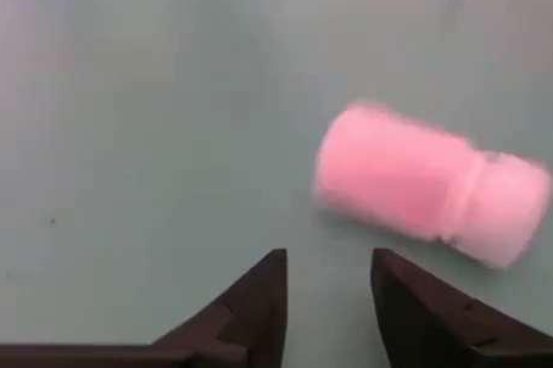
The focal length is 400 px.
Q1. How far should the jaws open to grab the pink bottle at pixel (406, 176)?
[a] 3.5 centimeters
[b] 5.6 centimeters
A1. [a] 3.5 centimeters

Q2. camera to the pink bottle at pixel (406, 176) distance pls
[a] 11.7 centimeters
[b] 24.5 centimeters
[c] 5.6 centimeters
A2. [a] 11.7 centimeters

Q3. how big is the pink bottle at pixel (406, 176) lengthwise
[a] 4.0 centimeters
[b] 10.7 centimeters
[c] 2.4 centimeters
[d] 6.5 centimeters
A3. [d] 6.5 centimeters

